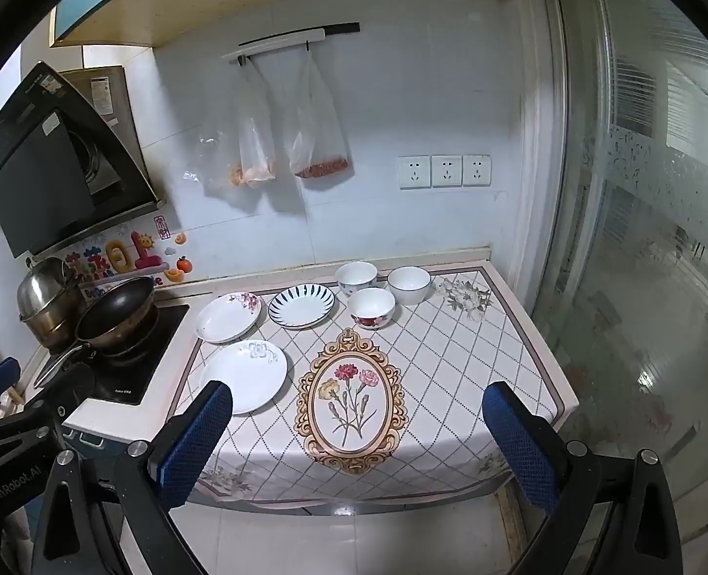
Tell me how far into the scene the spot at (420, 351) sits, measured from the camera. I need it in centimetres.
Roughly 63.3 cm from the viewpoint.
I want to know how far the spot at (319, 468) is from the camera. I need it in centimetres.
It's roughly 48.4 cm from the lens.
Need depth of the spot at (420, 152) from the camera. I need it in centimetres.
It's 70.7 cm away.
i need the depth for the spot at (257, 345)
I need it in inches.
26.5 in.
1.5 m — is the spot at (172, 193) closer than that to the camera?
yep
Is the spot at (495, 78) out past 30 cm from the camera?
yep
